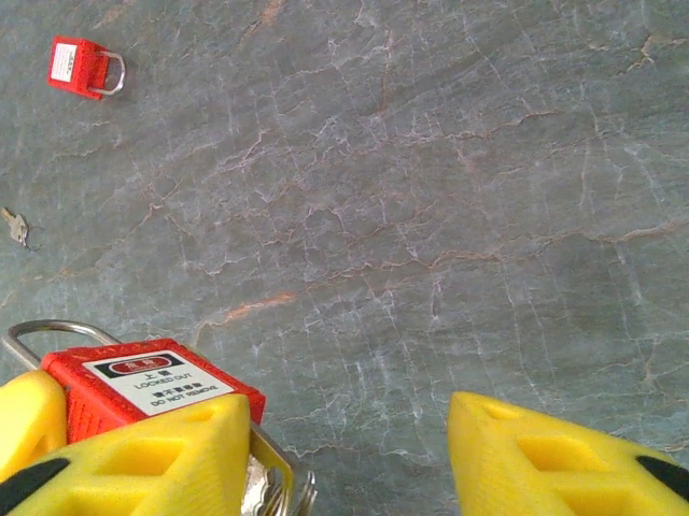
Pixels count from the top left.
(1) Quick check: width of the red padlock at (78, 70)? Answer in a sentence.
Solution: The true width of the red padlock at (78, 70) is 3.9 cm.
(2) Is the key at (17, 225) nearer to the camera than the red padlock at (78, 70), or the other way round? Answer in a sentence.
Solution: Looking at the red padlock at (78, 70) and the key at (17, 225), the camera sits closer to the red padlock.
